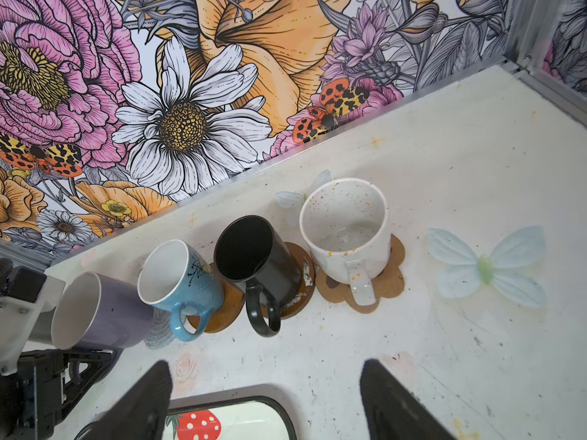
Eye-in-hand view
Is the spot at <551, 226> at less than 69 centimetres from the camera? yes
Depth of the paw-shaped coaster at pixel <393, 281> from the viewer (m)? approx. 0.305 metres
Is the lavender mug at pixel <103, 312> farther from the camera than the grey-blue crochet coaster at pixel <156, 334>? no
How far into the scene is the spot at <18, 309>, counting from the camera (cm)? approx. 20.0 centimetres
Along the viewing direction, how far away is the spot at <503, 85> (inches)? approx. 16.3 inches
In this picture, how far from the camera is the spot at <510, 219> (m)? approx. 0.311 metres
